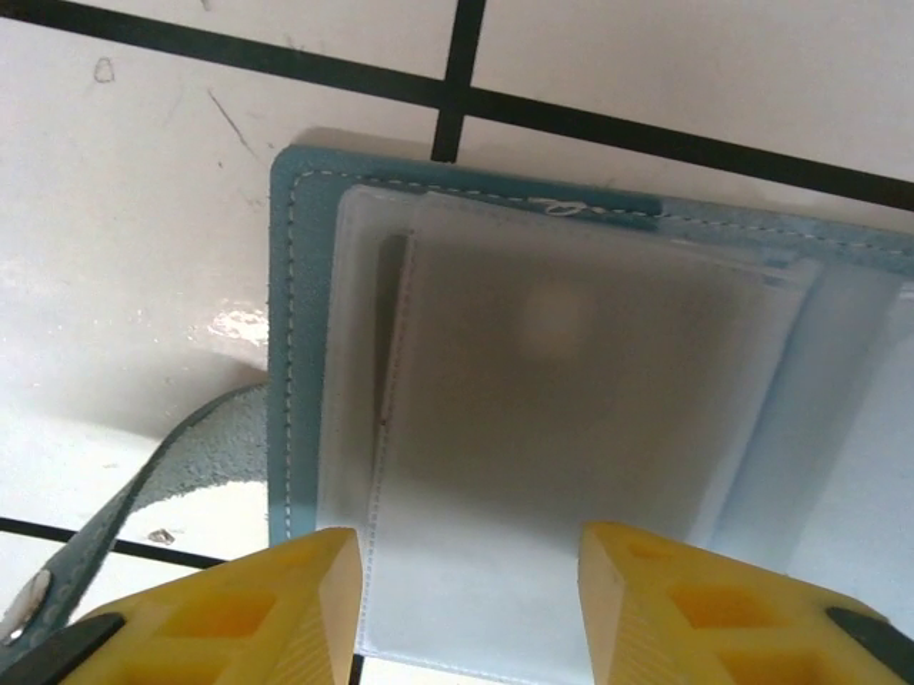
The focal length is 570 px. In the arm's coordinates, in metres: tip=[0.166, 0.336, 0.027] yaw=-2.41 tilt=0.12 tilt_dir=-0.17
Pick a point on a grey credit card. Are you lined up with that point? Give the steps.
Grey credit card: at (571, 370)
Where the gripper would land: (471, 525)
Gap right in the image ≈ 0.015 m
Gap up in the image ≈ 0.031 m
Image right, in the arm's axes = (cos(yaw), sin(yaw)) = (cos(-2.41), sin(-2.41)) = (-0.744, -0.668)
Image up, in the arm's axes = (-sin(yaw), cos(yaw)) = (0.668, -0.744)
Move = gap right × image right + gap up × image up = 0.015 × (-0.744, -0.668) + 0.031 × (0.668, -0.744) = (0.010, -0.033) m
New position = tip + move = (0.166, 0.336) + (0.010, -0.033) = (0.176, 0.303) m
Distance to move = √(0.010² + (-0.033)²) = 0.034 m
Lined up (within 0.02 m)? 0.034 ≥ 0.02, so no
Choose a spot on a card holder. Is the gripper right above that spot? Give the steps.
Card holder: at (303, 284)
Where the gripper would land: (471, 525)
Gap right in the image ≈ -0.027 m
Gap up in the image ≈ 0.043 m
Image right, in the arm's axes = (cos(yaw), sin(yaw)) = (cos(-2.41), sin(-2.41)) = (-0.744, -0.668)
Image up, in the arm's axes = (-sin(yaw), cos(yaw)) = (0.668, -0.744)
Move = gap right × image right + gap up × image up = -0.027 × (-0.744, -0.668) + 0.043 × (0.668, -0.744) = (0.049, -0.014) m
New position = tip + move = (0.166, 0.336) + (0.049, -0.014) = (0.215, 0.322) m
Distance to move = √(0.049² + (-0.014)²) = 0.051 m
Lined up (within 0.02 m)? 0.051 ≥ 0.02, so no
